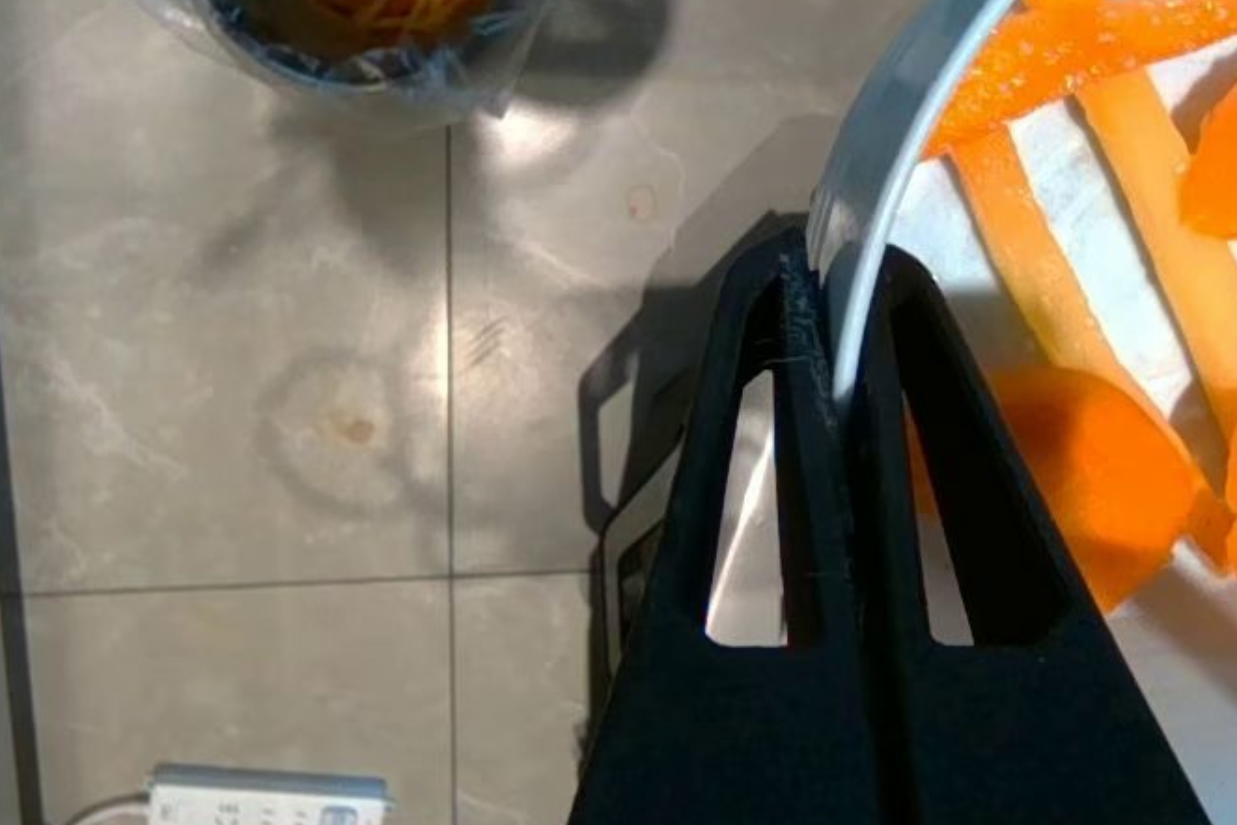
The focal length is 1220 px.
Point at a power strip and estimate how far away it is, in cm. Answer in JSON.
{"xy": [209, 801], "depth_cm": 110.1}
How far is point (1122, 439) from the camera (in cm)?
13.4
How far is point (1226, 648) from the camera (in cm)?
15.3
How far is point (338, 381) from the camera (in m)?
1.059
